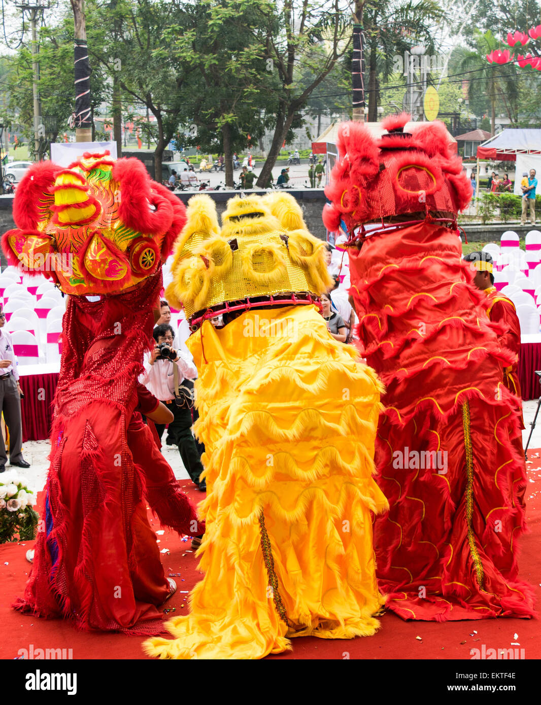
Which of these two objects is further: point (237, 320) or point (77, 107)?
point (77, 107)

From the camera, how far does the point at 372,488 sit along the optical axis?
314 cm

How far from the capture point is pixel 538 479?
5.57 meters

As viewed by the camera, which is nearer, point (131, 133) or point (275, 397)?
point (275, 397)

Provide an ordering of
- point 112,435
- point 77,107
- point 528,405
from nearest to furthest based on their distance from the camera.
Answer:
point 112,435, point 528,405, point 77,107

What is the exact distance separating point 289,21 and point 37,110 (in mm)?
7905

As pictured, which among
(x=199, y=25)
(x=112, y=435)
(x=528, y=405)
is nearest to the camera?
(x=112, y=435)

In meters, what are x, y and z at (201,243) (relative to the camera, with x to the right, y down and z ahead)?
(-0.32, -0.50, 3.30)

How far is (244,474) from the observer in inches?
113

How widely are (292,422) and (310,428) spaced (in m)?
0.08

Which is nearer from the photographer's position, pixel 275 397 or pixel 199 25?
pixel 275 397

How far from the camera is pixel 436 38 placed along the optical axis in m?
24.1

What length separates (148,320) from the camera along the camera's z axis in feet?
11.9

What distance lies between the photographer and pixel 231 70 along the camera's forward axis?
62.8 ft

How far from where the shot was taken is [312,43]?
20.2 metres

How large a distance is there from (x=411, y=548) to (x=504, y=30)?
1552 inches

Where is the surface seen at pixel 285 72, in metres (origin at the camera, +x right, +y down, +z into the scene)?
(0.41, -7.66, 19.72)

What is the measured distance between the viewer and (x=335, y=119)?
29.0 metres

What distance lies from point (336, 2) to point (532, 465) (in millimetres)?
17550

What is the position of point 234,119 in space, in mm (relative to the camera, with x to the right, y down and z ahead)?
(-964, -6192, 19141)

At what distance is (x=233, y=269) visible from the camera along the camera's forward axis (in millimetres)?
3240

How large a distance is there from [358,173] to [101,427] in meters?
1.74

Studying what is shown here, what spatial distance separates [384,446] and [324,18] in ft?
63.6
